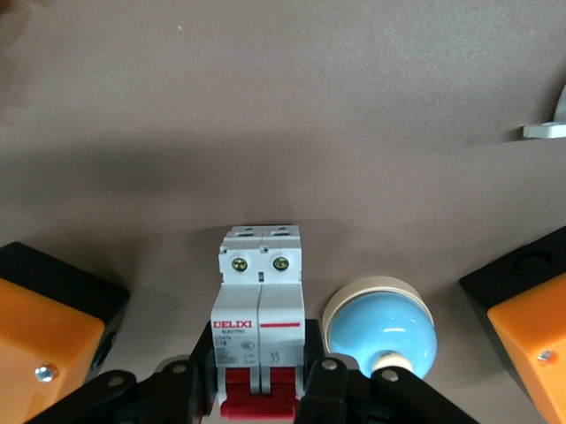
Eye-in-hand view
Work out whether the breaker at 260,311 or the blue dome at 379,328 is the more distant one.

Of the breaker at 260,311 and the blue dome at 379,328, the more remote from the camera is the blue dome.

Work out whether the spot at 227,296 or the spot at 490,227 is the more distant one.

Of the spot at 227,296 and the spot at 490,227, the more remote from the camera is the spot at 490,227.

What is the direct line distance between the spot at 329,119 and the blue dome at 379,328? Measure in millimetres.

Going straight from the spot at 329,119 to the blue dome at 379,328 covers 109 mm.

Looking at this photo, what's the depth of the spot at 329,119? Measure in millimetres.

The distance from the camera to the spot at 329,119 is 175 mm.

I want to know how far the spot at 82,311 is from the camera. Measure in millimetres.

The distance from the camera to the spot at 82,311 is 180 mm.

